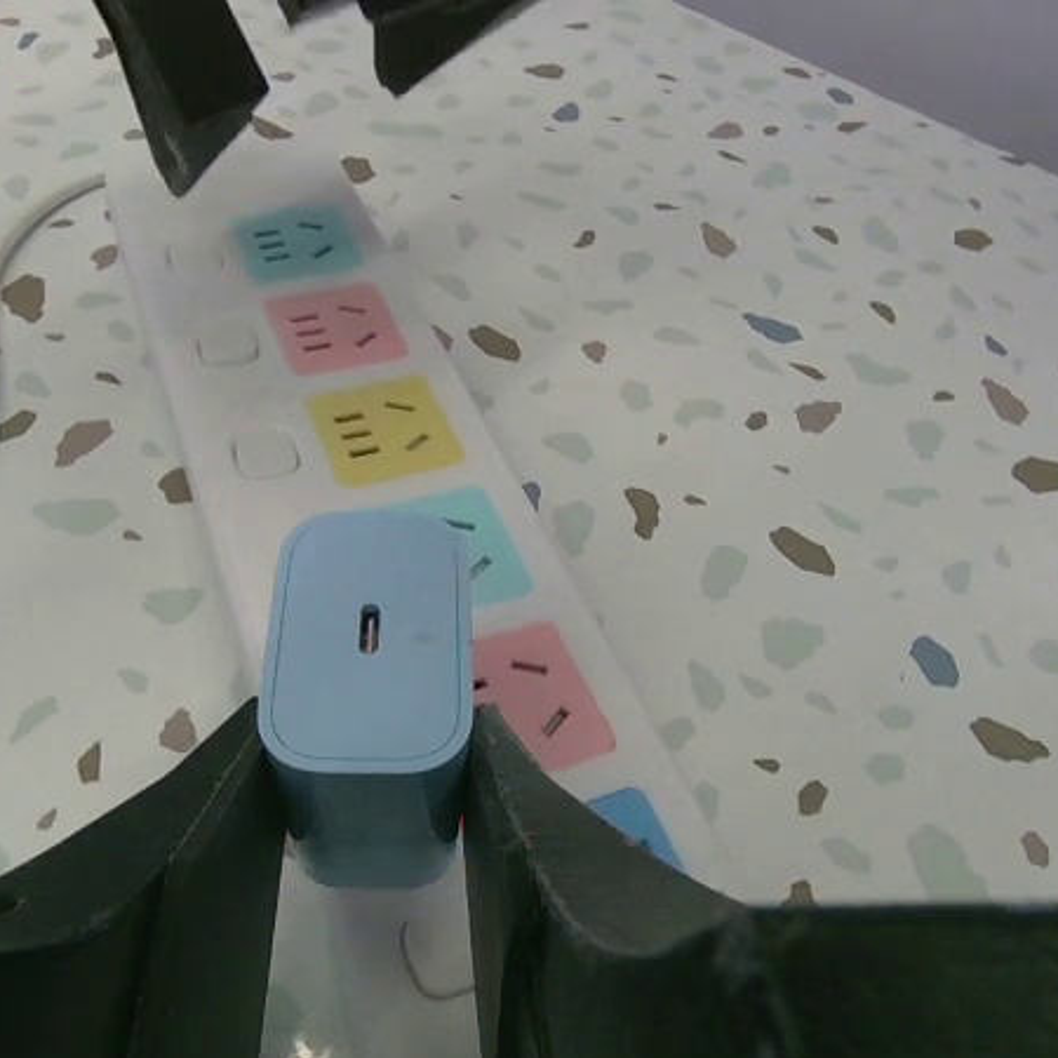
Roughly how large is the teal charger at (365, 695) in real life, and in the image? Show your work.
Actual span: about 5.9 cm
Opposite edges: (365, 511), (365, 887)
Apparent span = 887 - 511 = 376 px
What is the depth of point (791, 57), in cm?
46.4
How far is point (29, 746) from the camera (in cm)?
20.9
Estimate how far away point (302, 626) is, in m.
0.122
